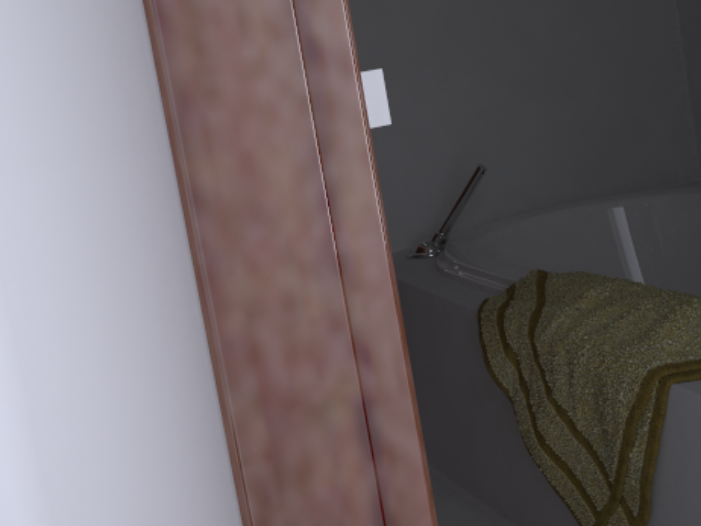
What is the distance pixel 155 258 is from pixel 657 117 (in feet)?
10.5

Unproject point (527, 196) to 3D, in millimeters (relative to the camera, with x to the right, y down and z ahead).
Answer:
(470, -177, 3561)

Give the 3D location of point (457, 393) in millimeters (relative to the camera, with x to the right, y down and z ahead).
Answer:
(229, 277, 2888)

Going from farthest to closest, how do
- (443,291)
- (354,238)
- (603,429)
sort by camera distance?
(443,291) → (603,429) → (354,238)

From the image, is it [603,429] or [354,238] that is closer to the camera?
[354,238]

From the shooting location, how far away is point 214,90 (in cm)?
55

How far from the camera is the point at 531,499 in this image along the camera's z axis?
261 centimetres

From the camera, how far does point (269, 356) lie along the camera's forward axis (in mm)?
570

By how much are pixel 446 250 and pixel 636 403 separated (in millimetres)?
1175

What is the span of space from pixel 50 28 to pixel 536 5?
304cm

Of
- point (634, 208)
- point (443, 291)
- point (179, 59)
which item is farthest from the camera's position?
point (634, 208)

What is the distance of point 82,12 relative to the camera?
1.91 ft

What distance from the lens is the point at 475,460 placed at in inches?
113

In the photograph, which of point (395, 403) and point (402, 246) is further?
point (402, 246)

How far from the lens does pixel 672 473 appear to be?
79.9 inches

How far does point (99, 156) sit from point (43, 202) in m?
0.03

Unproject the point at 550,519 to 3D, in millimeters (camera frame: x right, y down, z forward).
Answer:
(376, 482, 2547)

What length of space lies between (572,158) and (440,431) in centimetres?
94

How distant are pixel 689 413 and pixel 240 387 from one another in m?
1.48

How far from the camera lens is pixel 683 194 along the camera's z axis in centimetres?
337

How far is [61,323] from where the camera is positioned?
0.60m

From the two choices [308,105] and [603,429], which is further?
[603,429]

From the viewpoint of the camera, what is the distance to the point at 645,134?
3648 mm
